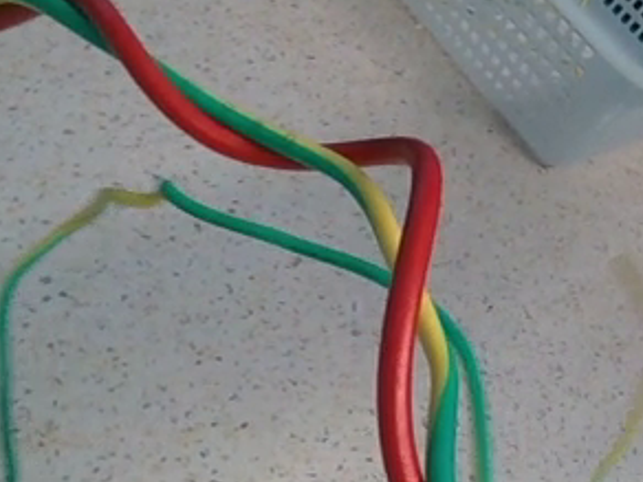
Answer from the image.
Query: Find the depth of the surface at 267,472. (in meters) Just the number.
Result: 0.332
Query: What depth does the camera see the surface at 254,256 at, in meters? Just the number.
Result: 0.401
Query: Say the depth of the surface at 591,181. (in meters) Just the number.
Result: 0.539
Query: How far into the scene is the surface at 494,115, counting from the camera, in meters? Just the number.
Result: 0.545
Query: Work out how far the surface at 481,190 is from the camera's viewpoint. (in meters) Just the number.
Result: 0.491
